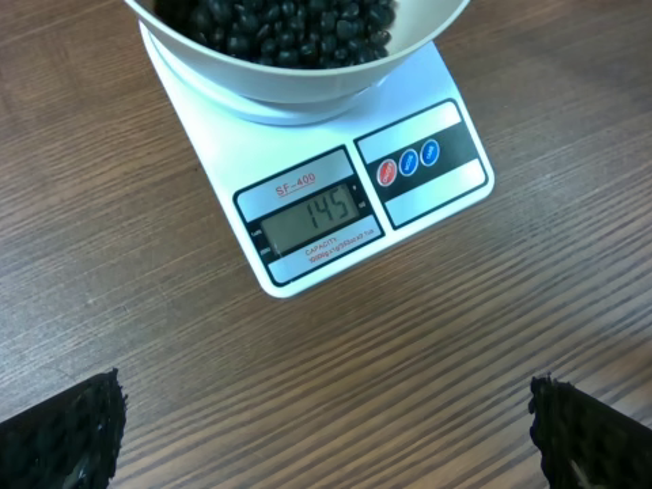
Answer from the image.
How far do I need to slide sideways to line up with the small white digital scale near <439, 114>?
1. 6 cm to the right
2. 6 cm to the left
1.
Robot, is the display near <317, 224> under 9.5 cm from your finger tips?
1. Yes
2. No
2.
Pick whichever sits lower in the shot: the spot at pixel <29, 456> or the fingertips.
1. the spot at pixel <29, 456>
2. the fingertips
1.
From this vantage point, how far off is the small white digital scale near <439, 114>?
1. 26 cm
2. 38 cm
1.
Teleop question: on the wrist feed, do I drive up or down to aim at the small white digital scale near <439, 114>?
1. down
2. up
2.
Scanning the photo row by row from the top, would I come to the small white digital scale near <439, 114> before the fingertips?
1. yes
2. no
1.
